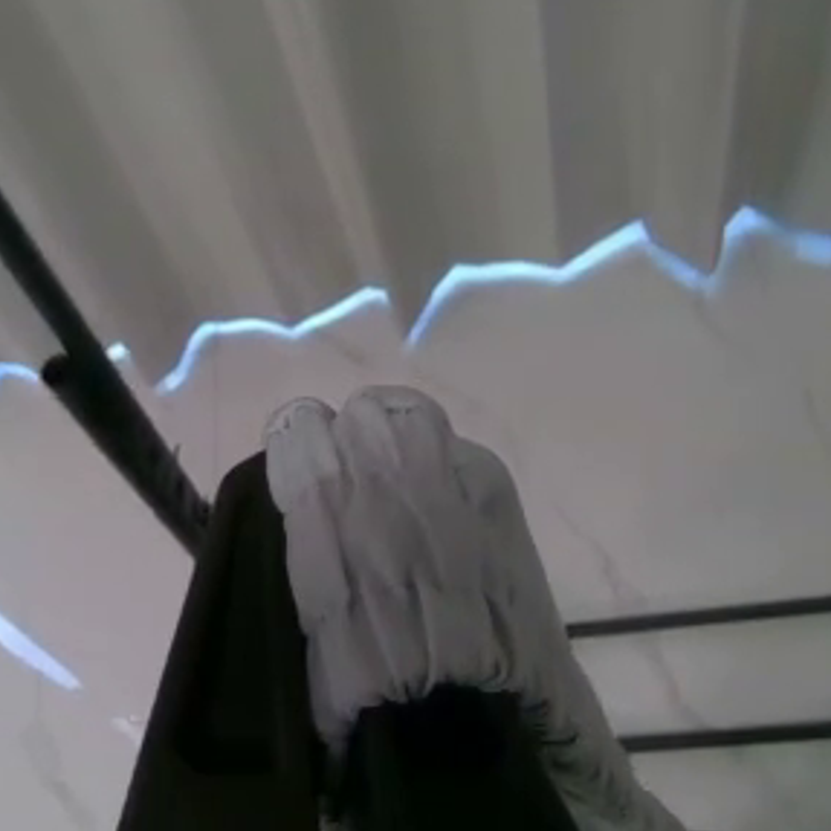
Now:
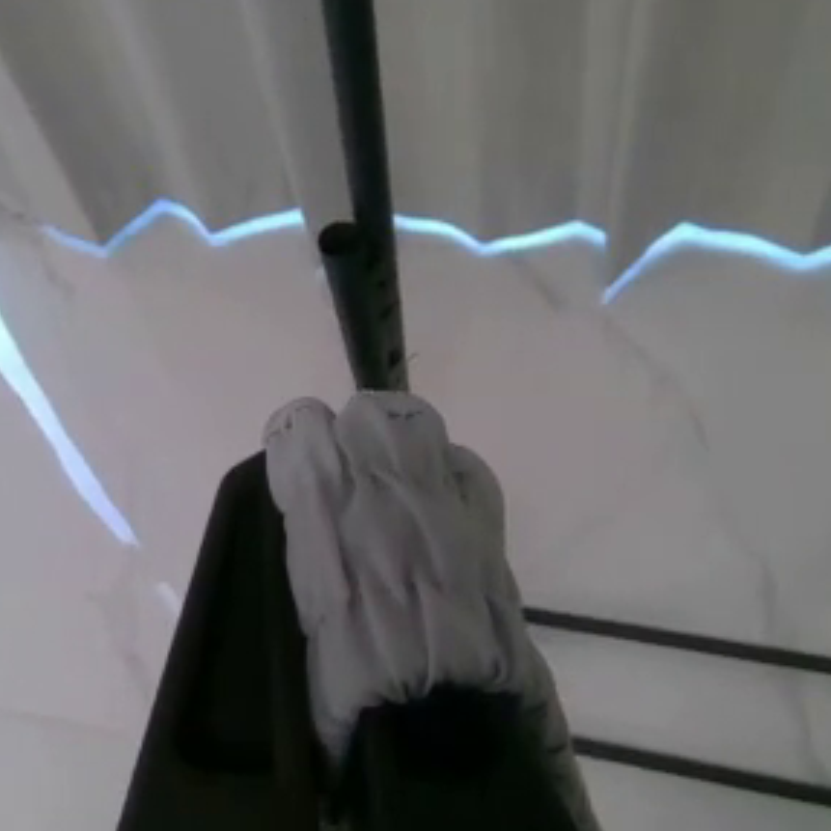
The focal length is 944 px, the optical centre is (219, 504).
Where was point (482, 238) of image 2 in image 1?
[288, 324]
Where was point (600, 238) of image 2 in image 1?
[384, 297]
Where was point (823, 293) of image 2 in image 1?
[587, 299]
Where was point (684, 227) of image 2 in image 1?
[457, 269]
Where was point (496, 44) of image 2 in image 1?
[236, 161]
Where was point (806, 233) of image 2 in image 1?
[552, 246]
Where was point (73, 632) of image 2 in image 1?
[1, 781]
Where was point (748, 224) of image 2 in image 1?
[506, 251]
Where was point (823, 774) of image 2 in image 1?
[699, 720]
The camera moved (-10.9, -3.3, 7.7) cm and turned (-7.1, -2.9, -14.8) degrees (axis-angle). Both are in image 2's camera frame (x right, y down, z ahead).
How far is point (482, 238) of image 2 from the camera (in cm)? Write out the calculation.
In image 1: (288, 324)
Lens distortion: small
Corrected for the turn = (288, 324) rotated by (7.1, 2.9, 14.8) degrees = (400, 230)
Disparity in x = 400 - 482 = -82 px
Pixels from centre = 400 - 219 = 181 px
Depth = (focal length · move right - pixels from centre · move ahead) / disparity = (944 · (-10.9) - 181 · 7.7) / (-82) = (-10289.6 - 1393.7) / (-82) = -11683.3 / (-82) = 142.5 cm
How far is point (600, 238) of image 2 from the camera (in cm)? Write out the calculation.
In image 1: (384, 297)
Lens distortion: small
Corrected for the turn = (384, 297) rotated by (7.1, 2.9, 14.8) degrees = (505, 227)
Disparity in x = 505 - 600 = -95 px
Pixels from centre = 505 - 219 = 286 px
Depth = (focal length · move right - pixels from centre · move ahead) / disparity = (944 · (-10.9) - 286 · 7.7) / (-95) = (-10289.6 - 2202.2) / (-95) = -12491.8 / (-95) = 131.5 cm
